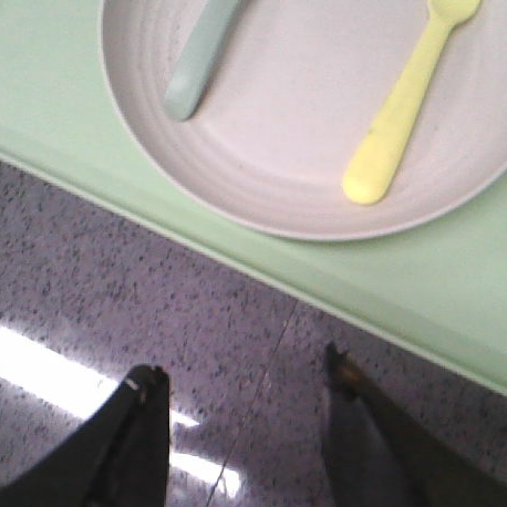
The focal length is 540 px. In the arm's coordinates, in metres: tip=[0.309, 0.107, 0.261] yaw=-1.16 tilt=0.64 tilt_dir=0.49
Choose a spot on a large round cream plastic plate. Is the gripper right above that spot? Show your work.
Large round cream plastic plate: at (308, 71)
Where the gripper would land: (264, 406)
Gap right in the picture ≈ 0.029 m
Gap up in the picture ≈ 0.172 m
Picture right, in the arm's axes = (cos(yaw), sin(yaw)) = (cos(-1.16), sin(-1.16)) = (0.399, -0.917)
Picture up, in the arm's axes = (-sin(yaw), cos(yaw)) = (0.917, 0.399)
Move = gap right * picture right + gap up * picture up = 0.029 * (0.399, -0.917) + 0.172 * (0.917, 0.399) = (0.169, 0.042) m
Goal = tip + move = (0.309, 0.107) + (0.169, 0.042) = (0.478, 0.149) m
Length of the move = sqrt(0.169^2 + 0.042^2) = 0.174 m
Lined up (within 0.02 m)? 0.174 >= 0.02, so no
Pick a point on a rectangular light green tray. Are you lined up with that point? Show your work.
Rectangular light green tray: at (480, 290)
Where the gripper would land: (264, 406)
Gap right in the picture ≈ 0.104 m
Gap up in the picture ≈ 0.052 m
Picture right, in the arm's axes = (cos(yaw), sin(yaw)) = (cos(-1.16), sin(-1.16)) = (0.399, -0.917)
Picture up, in the arm's axes = (-sin(yaw), cos(yaw)) = (0.917, 0.399)
Move = gap right * picture right + gap up * picture up = 0.104 * (0.399, -0.917) + 0.052 * (0.917, 0.399) = (0.089, -0.075) m
Goal = tip + move = (0.309, 0.107) + (0.089, -0.075) = (0.398, 0.032) m
Length of the move = sqrt(0.089^2 + (-0.075)^2) = 0.116 m
Lined up (within 0.02 m)? 0.116 >= 0.02, so no
